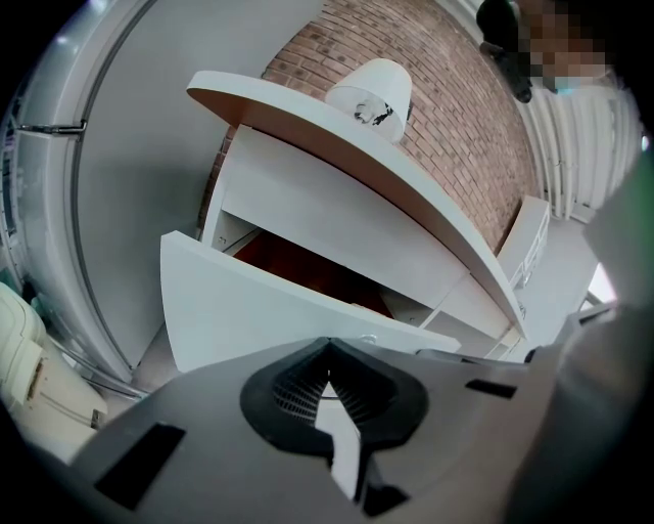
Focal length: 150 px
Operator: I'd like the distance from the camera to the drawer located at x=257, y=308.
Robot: 0.099 m.
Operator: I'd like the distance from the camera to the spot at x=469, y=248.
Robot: 0.101 m.
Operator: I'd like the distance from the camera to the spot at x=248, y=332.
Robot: 0.102 m.
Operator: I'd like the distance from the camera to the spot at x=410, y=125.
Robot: 0.564 m.
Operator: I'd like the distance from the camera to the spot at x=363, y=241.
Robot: 0.149 m.
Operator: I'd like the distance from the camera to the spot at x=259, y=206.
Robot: 0.129 m.
